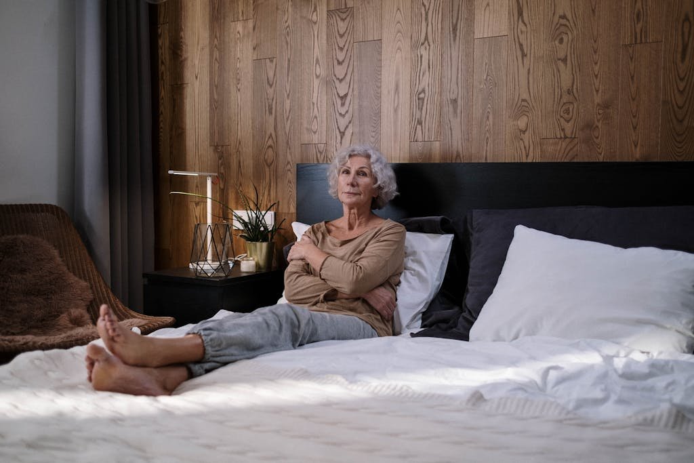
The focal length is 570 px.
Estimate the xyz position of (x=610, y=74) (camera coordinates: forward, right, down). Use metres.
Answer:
(2.28, 1.06, -0.63)

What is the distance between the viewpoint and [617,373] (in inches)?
51.1

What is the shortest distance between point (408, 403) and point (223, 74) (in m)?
2.50

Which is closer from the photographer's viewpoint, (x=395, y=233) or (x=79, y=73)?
(x=395, y=233)

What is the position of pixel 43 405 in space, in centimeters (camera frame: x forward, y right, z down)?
(117, -63, 36)

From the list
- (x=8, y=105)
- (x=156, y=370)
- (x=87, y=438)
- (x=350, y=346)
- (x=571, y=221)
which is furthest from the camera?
(x=8, y=105)

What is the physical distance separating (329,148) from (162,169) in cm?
115

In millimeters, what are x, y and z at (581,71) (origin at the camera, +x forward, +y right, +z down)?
(2322, 959, -653)

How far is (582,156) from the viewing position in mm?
2342

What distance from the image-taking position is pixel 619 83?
7.43 feet

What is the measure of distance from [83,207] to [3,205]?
381 mm

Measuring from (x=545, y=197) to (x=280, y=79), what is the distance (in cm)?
153

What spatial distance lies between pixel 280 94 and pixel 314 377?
202cm

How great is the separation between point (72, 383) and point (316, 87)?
2.02 metres

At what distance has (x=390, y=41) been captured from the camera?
2.73 meters

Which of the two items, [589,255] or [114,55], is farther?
[114,55]

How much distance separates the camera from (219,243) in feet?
9.01

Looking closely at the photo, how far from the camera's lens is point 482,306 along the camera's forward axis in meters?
2.03

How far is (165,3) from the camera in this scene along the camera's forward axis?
338cm

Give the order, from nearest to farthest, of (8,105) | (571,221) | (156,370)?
1. (156,370)
2. (571,221)
3. (8,105)

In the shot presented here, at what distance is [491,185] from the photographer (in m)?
2.41

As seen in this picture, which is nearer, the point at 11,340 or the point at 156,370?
the point at 156,370

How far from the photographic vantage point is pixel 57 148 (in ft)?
9.85
